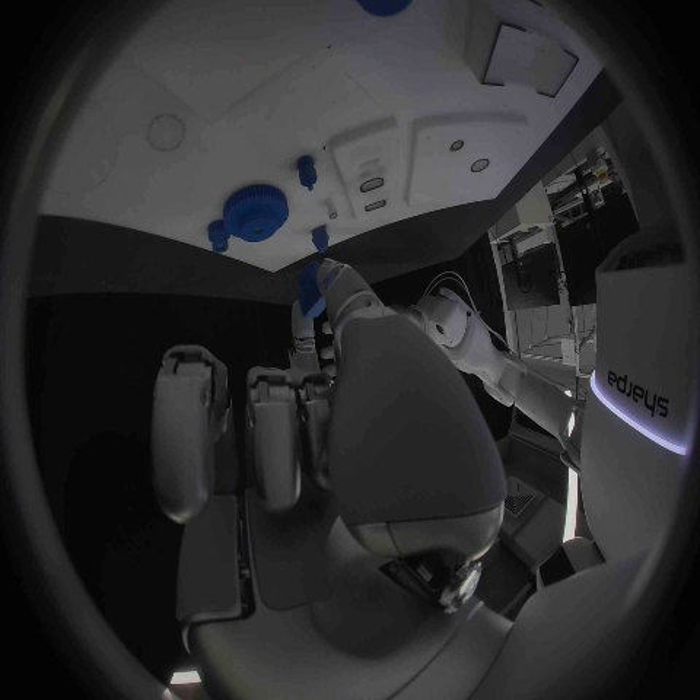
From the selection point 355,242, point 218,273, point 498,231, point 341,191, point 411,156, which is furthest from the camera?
point 498,231

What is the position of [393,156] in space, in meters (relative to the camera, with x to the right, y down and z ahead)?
(0.040, -0.129, 0.132)

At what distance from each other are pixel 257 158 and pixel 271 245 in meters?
0.132

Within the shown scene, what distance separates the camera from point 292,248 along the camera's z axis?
263 mm

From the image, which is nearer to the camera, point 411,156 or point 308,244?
point 411,156

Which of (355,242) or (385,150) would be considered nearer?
(385,150)

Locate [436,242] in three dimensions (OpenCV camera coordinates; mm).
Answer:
(215, -199, 407)

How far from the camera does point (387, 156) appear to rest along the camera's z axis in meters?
0.131

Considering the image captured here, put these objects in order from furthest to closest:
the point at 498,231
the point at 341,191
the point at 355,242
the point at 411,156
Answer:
1. the point at 498,231
2. the point at 355,242
3. the point at 341,191
4. the point at 411,156

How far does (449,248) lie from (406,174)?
390 millimetres

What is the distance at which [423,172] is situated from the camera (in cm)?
15.6

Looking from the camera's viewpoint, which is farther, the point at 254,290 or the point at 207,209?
the point at 254,290

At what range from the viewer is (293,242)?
248 mm

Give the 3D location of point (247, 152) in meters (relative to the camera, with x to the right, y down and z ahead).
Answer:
(-0.067, -0.107, 0.098)

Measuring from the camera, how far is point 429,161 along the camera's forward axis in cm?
13.9

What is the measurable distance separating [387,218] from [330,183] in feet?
0.385

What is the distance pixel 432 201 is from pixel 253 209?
0.220 meters

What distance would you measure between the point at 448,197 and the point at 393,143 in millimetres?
142

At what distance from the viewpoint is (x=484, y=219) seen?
0.301 meters

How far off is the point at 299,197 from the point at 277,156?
5.4cm

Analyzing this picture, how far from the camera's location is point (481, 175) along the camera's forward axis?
0.523 ft

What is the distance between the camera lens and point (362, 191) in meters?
0.171

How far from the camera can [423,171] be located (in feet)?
0.503
